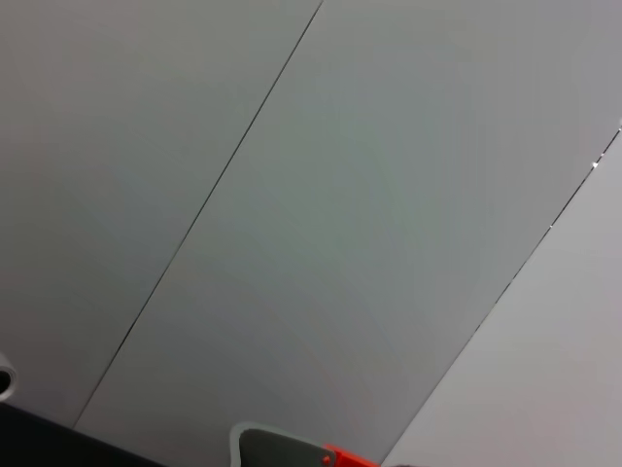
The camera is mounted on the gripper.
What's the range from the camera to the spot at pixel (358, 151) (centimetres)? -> 68.3 centimetres.
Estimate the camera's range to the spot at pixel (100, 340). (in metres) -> 0.694 metres.
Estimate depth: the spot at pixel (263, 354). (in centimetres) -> 74.3 centimetres.
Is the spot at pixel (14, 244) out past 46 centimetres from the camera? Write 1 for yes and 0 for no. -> 1
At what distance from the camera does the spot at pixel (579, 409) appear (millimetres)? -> 602 millimetres.
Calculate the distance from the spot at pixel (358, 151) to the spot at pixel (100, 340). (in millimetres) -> 373 millimetres.
